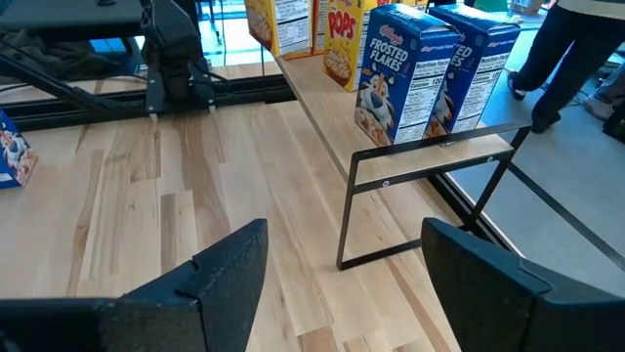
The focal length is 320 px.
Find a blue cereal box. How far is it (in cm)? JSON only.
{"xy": [411, 40], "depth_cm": 25.4}
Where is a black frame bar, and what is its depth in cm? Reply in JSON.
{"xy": [502, 156], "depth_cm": 34.9}
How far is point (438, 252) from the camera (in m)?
0.092
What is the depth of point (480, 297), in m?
0.073
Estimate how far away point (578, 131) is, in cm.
228.0
